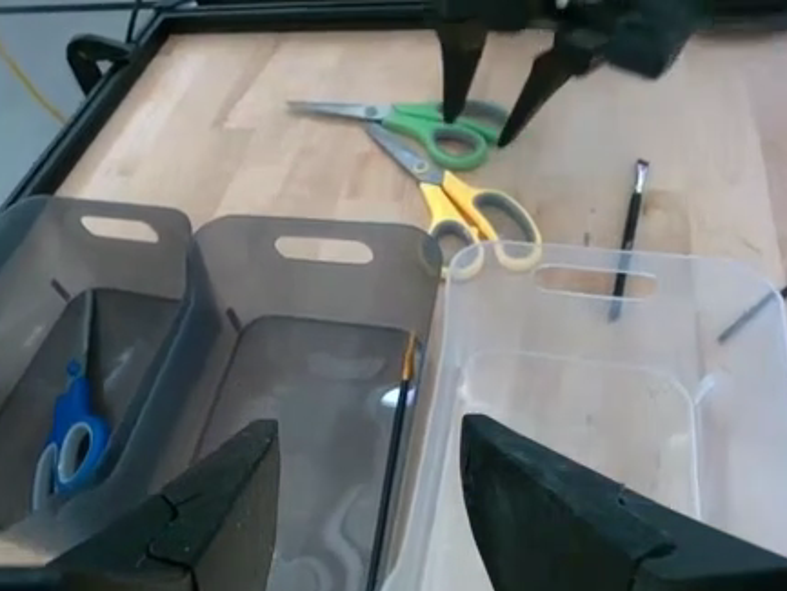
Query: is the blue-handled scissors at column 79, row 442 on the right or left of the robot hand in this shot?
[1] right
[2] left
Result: 2
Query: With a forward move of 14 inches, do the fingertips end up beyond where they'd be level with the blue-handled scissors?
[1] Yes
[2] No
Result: 1
